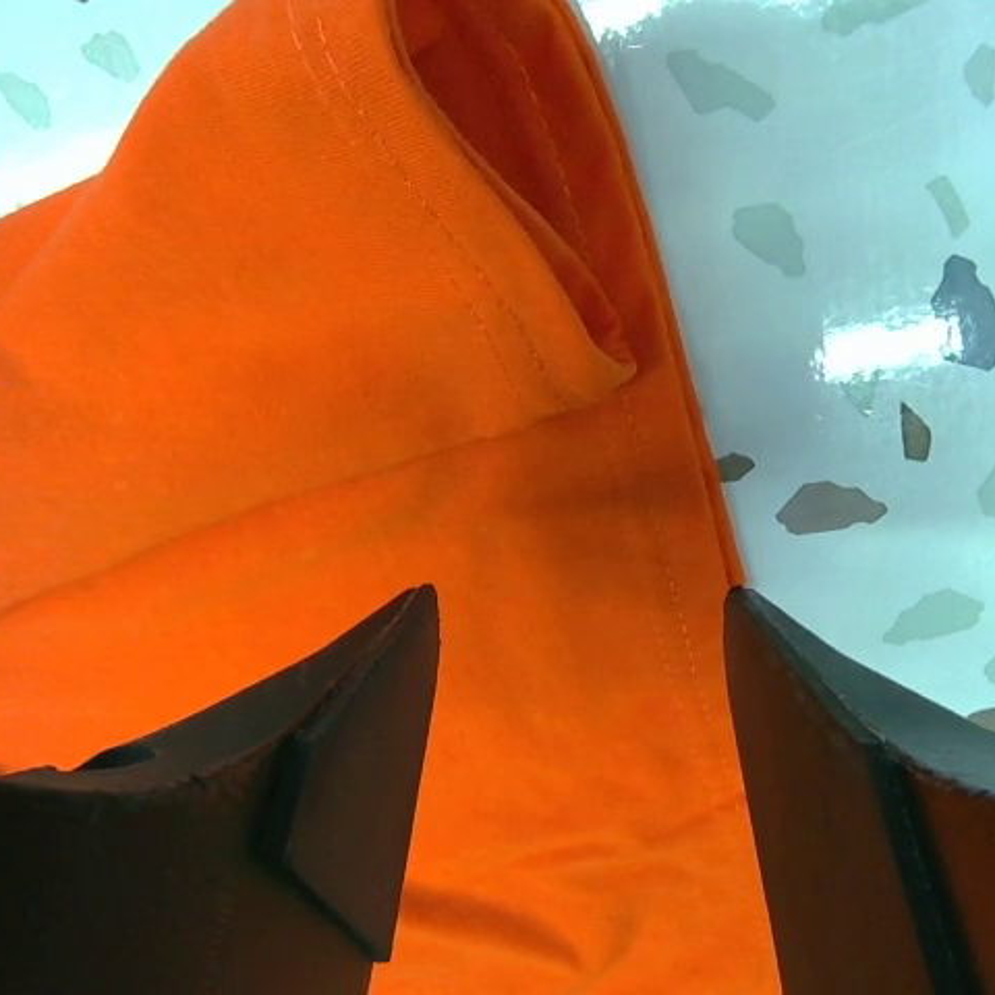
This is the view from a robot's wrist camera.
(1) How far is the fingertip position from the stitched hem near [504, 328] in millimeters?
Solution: about 52 mm
